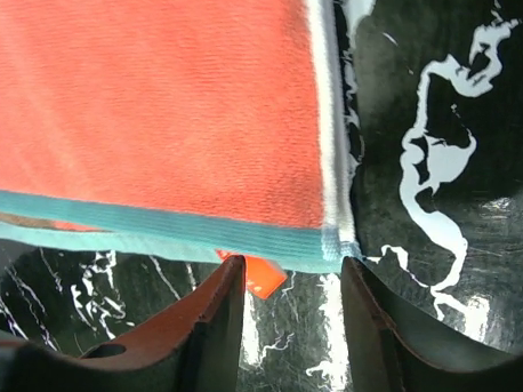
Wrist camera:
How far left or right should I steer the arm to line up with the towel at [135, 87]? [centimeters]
6.4 centimeters left.
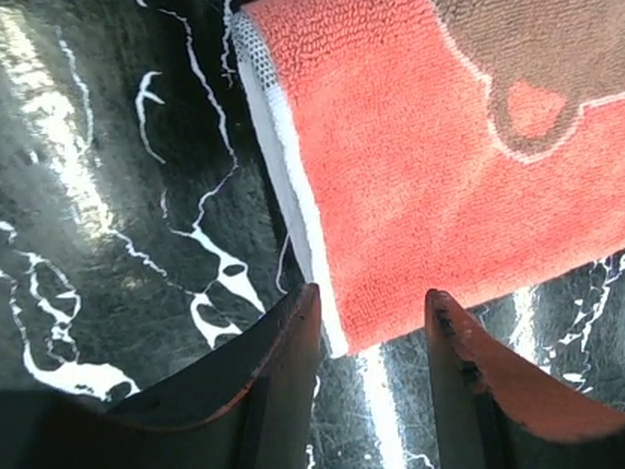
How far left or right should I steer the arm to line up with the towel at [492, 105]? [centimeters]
3.7 centimeters right.
